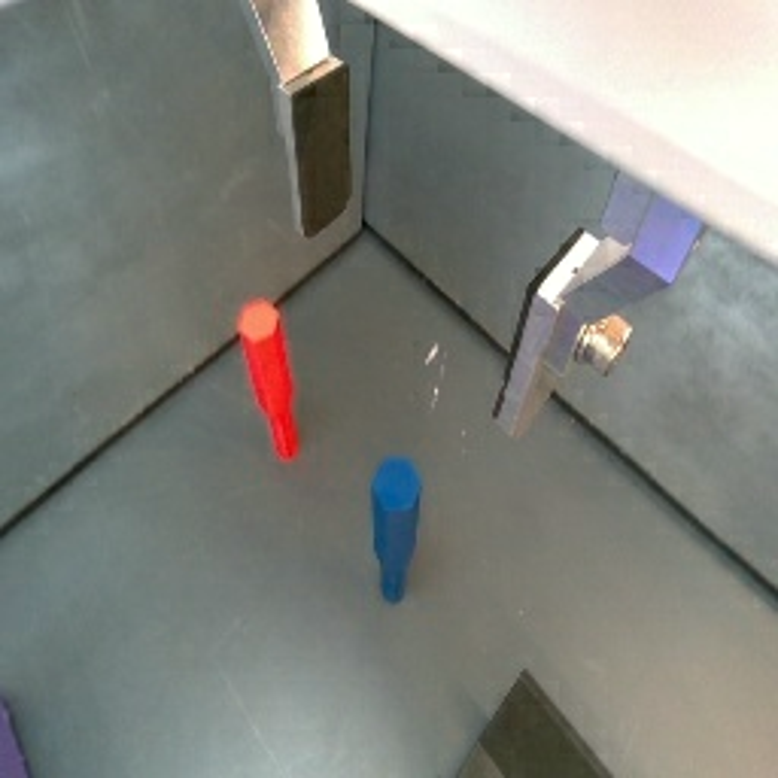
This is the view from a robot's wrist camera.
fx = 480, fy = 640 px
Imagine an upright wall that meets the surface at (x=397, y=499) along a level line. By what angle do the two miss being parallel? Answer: 87 degrees
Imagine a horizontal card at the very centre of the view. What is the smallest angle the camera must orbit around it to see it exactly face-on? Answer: 37 degrees
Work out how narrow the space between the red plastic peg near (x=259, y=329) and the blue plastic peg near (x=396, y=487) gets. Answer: 8.3 centimetres
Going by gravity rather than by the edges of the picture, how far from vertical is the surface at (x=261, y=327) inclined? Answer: 87 degrees
